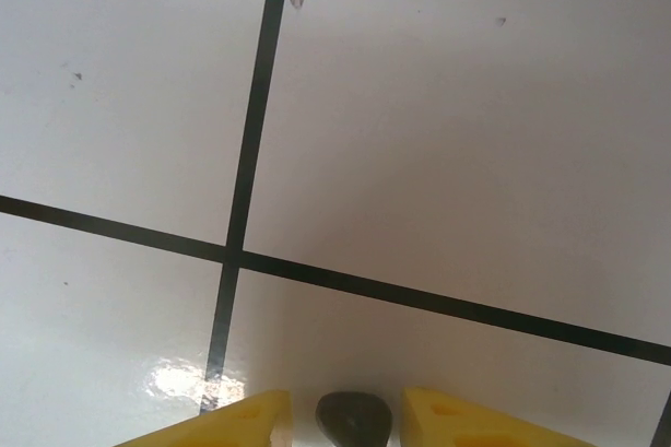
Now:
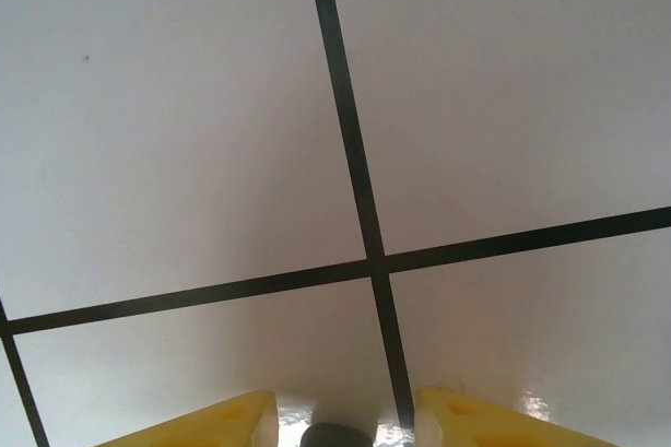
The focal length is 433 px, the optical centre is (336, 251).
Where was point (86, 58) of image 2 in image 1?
[502, 20]
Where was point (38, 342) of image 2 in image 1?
[267, 287]
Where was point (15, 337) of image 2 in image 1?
[242, 271]
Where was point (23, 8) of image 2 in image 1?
out of view
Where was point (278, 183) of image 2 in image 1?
[639, 242]
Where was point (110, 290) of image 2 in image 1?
[390, 268]
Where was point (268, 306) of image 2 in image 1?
[557, 354]
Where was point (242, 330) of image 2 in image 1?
[515, 366]
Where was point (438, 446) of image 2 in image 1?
on the gripper
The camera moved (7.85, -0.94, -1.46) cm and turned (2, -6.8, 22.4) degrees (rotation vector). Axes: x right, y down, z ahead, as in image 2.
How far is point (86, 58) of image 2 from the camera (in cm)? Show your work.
Match in image 1: (502, 20)
Lens distortion: small
With the camera's turn undone = (502, 20) rotated by (-2, 6.8, -22.4) degrees = (456, -26)
Shift in x = 456 − 86 = 370 px
Pixels from centre = 456 − 336 = 120 px
Depth = (focal length × move right − pixels from centre × move ahead) / shift = (433 × 7.85 − 120 × (-1.46)) / 370 = (3399.05 − (-175.2)) / 370 = 3574.25 / 370 = 9.7 cm
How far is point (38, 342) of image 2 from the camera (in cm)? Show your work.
Match in image 1: (267, 287)
Lens distortion: small
With the camera's turn undone = (267, 287) rotated by (-2, 6.8, -22.4) degrees = (339, 315)
Shift in x = 339 − 38 = 301 px
Pixels from centre = 339 − 336 = 3 px
Depth = (focal length × move right − pixels from centre × move ahead) / shift = (433 × 7.85 − 3 × (-1.46)) / 301 = (3399.05 − (-4.38)) / 301 = 3403.43 / 301 = 11.3 cm
